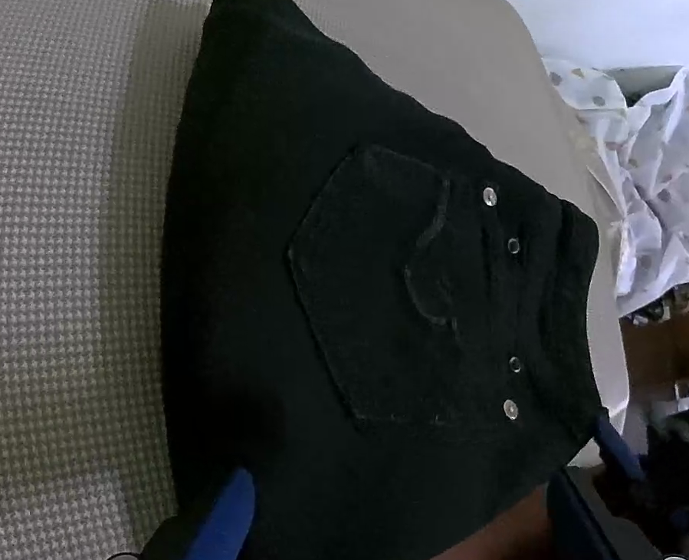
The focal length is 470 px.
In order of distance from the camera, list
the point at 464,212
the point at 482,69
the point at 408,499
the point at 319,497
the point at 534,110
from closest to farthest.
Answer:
the point at 319,497 < the point at 408,499 < the point at 464,212 < the point at 482,69 < the point at 534,110

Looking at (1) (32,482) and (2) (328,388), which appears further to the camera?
(2) (328,388)

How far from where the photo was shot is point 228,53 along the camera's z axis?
0.160m

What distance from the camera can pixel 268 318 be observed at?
0.148 meters

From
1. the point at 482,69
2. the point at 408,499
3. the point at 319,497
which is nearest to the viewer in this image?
the point at 319,497

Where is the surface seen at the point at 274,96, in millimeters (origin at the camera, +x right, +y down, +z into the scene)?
(-27, -69, 166)

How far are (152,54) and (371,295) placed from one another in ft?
0.459

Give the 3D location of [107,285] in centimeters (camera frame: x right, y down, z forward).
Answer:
(-7.9, 0.0, 14.3)

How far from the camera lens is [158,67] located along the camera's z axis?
17.5 cm

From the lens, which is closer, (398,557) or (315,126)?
(398,557)

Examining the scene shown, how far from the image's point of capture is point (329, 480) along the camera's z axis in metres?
0.146

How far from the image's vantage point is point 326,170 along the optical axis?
177 millimetres

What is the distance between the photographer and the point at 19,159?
129mm

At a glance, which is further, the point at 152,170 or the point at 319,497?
the point at 152,170

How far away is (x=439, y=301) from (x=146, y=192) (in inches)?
5.10

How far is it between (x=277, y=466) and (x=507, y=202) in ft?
0.607

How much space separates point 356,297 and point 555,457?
150mm

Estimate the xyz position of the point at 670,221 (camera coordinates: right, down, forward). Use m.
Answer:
(0.707, -0.153, 0.853)

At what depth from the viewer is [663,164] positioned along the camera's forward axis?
858mm

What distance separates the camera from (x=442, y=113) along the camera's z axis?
1.069 feet

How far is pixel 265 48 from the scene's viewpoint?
0.540ft

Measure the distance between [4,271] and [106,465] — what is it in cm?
6.8

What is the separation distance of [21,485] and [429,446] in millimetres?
152
